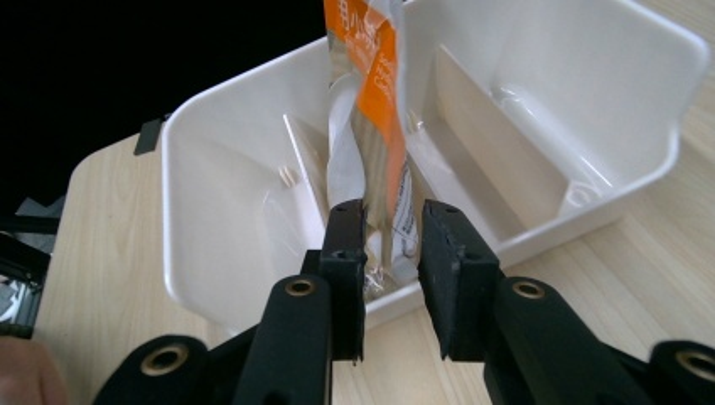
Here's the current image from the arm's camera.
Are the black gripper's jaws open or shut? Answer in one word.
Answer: Open
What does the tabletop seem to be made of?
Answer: Light-coloured wood or laminate
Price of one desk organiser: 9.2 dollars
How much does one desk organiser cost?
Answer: 9.2 dollars
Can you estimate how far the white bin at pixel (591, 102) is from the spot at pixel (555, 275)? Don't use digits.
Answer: One hundred two millimetres.
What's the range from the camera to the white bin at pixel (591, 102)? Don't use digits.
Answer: Two hundred nine millimetres.
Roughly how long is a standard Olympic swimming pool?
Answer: 50 metres
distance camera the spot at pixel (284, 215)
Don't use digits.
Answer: Two hundred sixty-five millimetres.
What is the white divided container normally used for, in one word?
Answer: Storage
